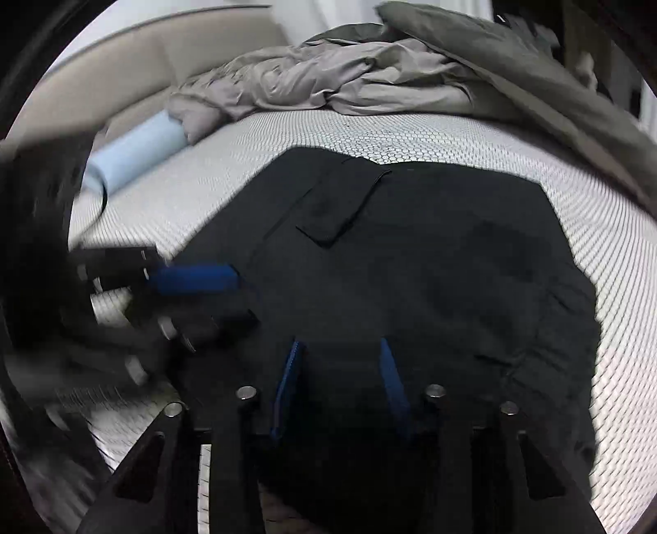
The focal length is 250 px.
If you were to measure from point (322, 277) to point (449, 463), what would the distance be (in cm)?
14.1

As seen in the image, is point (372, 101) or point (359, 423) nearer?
point (359, 423)

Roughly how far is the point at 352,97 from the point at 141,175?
0.594m

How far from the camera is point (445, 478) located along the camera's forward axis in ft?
0.132

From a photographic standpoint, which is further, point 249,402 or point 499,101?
point 499,101

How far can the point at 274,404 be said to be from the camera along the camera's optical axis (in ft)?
0.240

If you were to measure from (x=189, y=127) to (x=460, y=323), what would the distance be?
2.629ft

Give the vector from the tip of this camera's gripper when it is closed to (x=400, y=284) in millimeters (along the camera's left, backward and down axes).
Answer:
(-41, -27, -33)

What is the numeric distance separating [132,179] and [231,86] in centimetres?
39.9

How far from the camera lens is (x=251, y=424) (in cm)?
6.4

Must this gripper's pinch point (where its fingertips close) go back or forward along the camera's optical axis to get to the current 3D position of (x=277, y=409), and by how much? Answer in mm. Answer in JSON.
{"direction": "back", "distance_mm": 58}

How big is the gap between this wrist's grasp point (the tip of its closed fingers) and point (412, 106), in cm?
53.4

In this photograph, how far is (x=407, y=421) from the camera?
0.209ft

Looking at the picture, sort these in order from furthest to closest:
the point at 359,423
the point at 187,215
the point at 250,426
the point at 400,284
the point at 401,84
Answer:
the point at 401,84, the point at 187,215, the point at 400,284, the point at 359,423, the point at 250,426

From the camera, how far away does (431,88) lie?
1.328 feet

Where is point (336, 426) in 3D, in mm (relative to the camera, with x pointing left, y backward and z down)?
(-1, -107, 72)

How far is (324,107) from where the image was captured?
21.49 inches

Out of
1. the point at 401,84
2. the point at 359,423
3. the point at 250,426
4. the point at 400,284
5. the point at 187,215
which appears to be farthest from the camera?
the point at 401,84

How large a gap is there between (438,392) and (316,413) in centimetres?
6.8

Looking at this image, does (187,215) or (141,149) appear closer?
(187,215)

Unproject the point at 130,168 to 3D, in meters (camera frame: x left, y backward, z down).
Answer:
(0.558, -0.471, -0.301)

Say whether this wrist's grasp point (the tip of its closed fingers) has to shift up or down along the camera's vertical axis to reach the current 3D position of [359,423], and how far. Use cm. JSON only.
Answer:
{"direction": "down", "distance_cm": 3.3}

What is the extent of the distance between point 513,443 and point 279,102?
31.91 inches

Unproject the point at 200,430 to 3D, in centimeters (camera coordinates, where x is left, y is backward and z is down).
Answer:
(4.1, -5.8, 4.6)

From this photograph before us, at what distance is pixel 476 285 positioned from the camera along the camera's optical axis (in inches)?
5.46

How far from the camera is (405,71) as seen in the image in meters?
0.408

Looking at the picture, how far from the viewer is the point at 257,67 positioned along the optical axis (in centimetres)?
54.5
